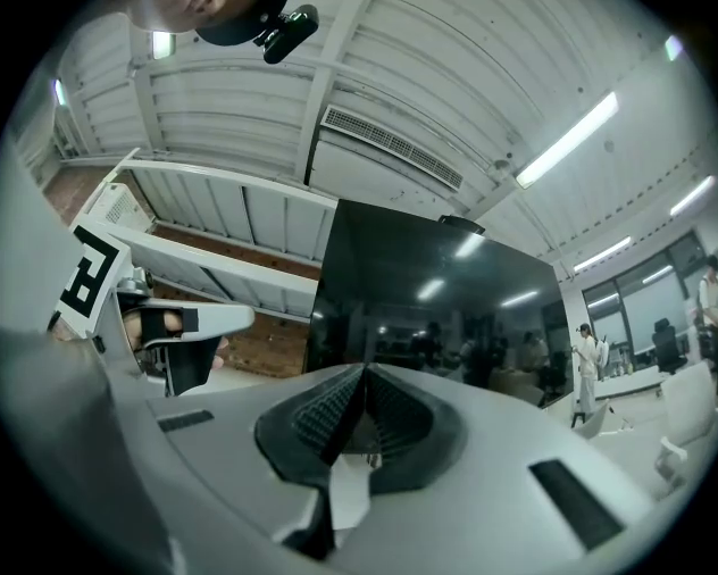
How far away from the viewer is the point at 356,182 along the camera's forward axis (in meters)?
1.319

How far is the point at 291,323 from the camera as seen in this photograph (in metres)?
1.098

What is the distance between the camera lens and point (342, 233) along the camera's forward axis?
480mm

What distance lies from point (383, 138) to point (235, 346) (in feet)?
5.633

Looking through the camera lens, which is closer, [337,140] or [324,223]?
[324,223]

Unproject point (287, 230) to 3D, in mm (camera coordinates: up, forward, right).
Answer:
(326, 913, -406)

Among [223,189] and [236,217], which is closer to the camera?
[223,189]

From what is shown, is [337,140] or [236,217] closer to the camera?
[236,217]

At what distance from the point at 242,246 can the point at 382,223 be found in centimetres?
108.1

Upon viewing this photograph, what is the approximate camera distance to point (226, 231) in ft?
3.154

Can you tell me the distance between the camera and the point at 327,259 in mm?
443

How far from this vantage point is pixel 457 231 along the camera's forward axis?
0.565 meters

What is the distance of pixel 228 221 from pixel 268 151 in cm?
109.5

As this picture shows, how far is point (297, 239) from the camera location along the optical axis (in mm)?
988

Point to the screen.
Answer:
(439, 301)

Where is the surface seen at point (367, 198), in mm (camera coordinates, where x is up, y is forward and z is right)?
(815, 1460, 76)

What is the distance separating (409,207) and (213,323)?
65.22 inches

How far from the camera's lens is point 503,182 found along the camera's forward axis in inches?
48.47
